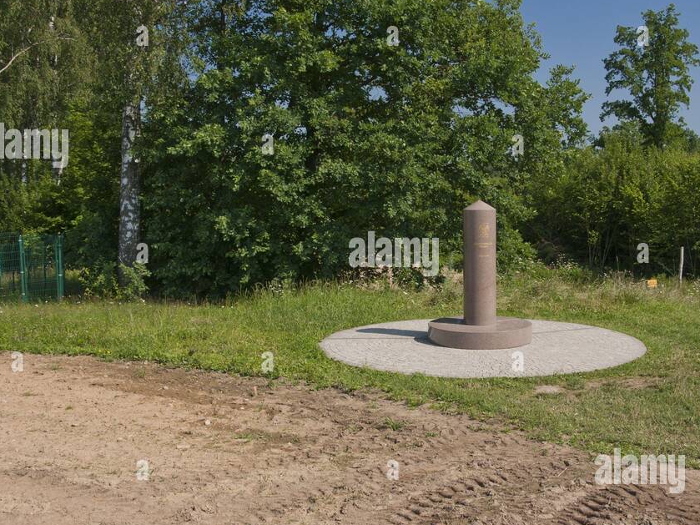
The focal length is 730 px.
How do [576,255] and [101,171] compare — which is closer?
[101,171]

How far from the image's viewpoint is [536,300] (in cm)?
1668

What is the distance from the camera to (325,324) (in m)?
13.9

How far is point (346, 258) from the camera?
17.5m

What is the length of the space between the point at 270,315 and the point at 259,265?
415 cm

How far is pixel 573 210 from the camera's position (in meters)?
28.9

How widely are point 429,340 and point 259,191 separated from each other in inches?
276

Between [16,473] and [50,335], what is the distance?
7.06 metres

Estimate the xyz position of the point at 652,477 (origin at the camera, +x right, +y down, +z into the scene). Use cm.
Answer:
(248, 176, 578)

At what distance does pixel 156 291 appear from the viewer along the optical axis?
1959cm

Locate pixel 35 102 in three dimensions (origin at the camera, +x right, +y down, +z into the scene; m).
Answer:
(-10.48, -5.33, 25.35)

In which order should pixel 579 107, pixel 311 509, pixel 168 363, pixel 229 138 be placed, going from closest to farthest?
pixel 311 509 → pixel 168 363 → pixel 229 138 → pixel 579 107

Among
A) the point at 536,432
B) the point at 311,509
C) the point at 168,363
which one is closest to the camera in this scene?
the point at 311,509

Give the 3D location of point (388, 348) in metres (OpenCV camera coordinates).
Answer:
(0.63, 1.40, 11.82)

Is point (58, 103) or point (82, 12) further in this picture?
point (58, 103)

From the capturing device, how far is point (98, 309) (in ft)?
52.6

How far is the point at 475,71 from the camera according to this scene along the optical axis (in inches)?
720

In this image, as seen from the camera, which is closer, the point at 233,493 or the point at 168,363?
the point at 233,493

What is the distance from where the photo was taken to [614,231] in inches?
1092

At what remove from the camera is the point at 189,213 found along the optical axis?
18.9 metres

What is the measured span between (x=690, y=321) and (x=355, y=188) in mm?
7880

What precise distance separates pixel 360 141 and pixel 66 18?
11376 millimetres

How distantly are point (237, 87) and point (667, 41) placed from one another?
1083 inches
